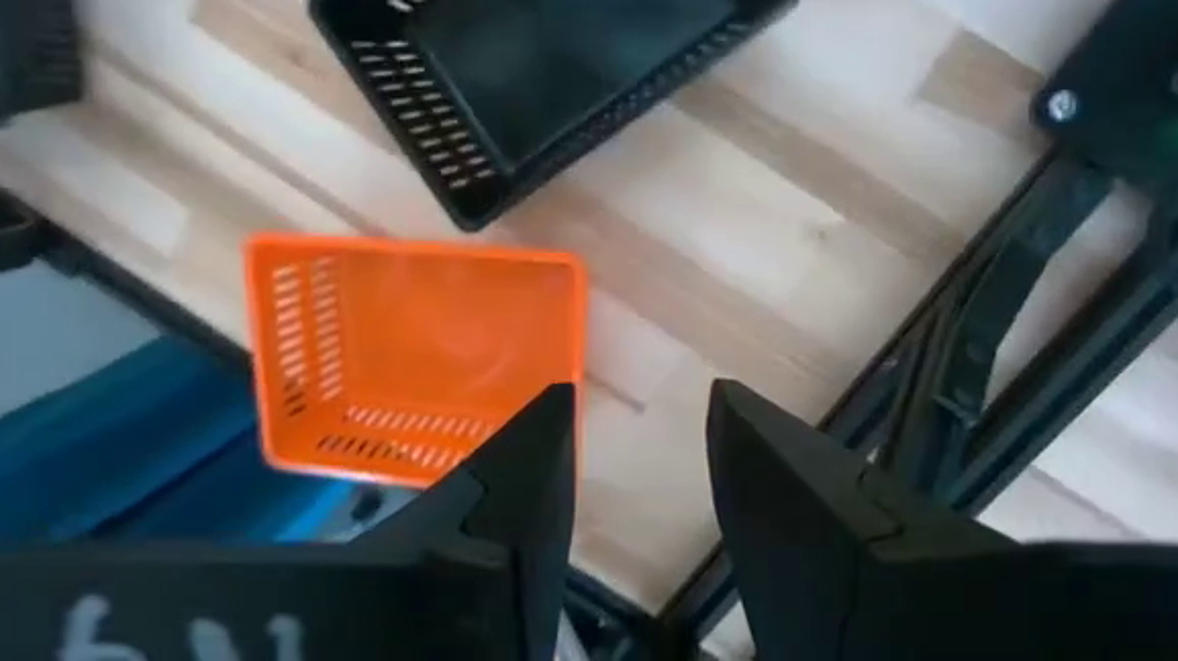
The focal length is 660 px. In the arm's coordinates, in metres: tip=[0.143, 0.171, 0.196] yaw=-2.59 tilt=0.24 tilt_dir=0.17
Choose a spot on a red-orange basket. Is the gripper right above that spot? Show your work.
Red-orange basket: pixel (415, 353)
Spot straight below the gripper: (705, 218)
Gap right in the picture ≈ -0.147 m
Gap up in the picture ≈ -0.076 m
Picture right, in the arm's axes = (cos(yaw), sin(yaw)) = (cos(-2.59), sin(-2.59)) = (-0.852, -0.524)
Picture up, in the arm's axes = (-sin(yaw), cos(yaw)) = (0.524, -0.852)
Move = gap right × picture right + gap up × picture up = -0.147 × (-0.852, -0.524) + (-0.076) × (0.524, -0.852) = (0.085, 0.142) m
Target = tip + move = (0.143, 0.171) + (0.085, 0.142) = (0.228, 0.313) m
Distance to move = √(0.085² + 0.142²) = 0.165 m
Lined up (within 0.02 m)? 0.165 ≥ 0.02, so no
